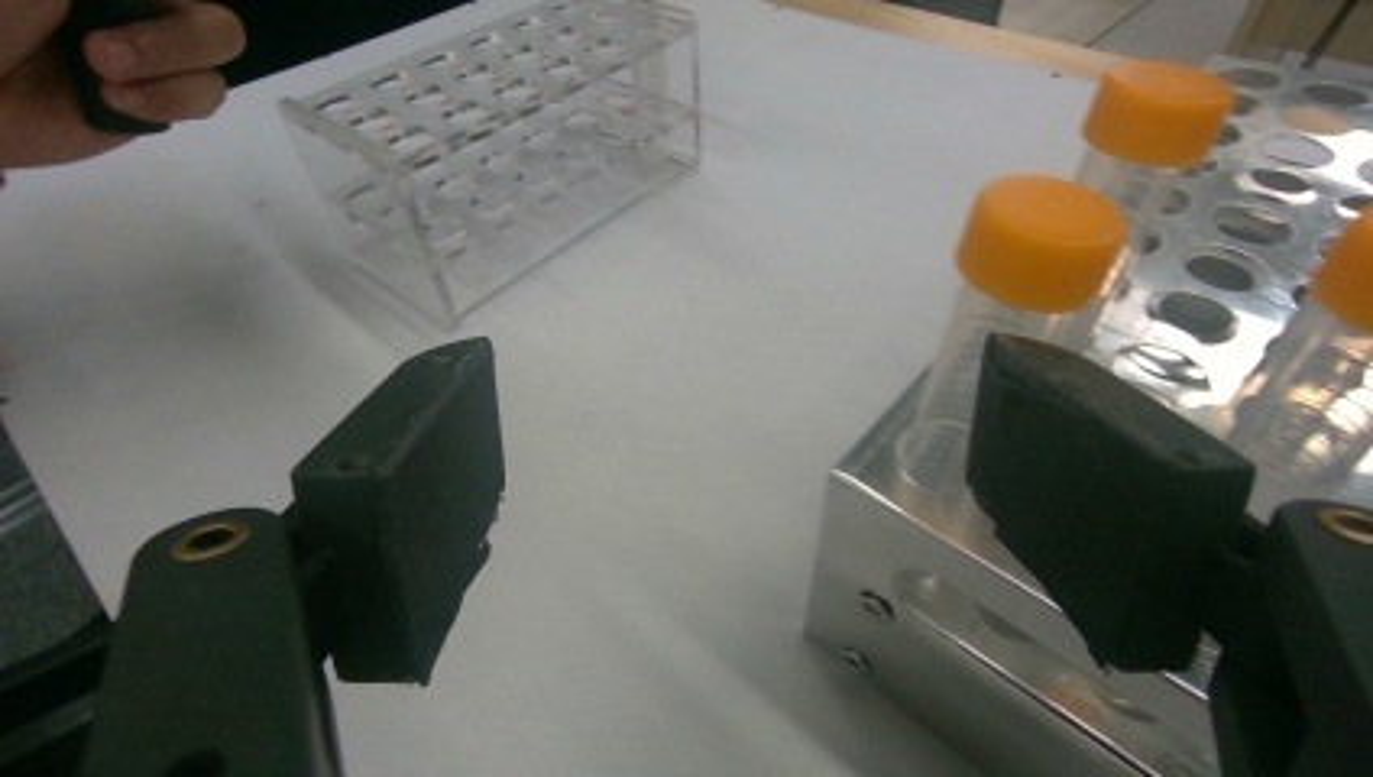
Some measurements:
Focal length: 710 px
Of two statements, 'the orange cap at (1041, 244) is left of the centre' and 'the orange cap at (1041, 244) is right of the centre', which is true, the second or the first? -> the second
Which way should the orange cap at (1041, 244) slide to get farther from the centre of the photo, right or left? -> right
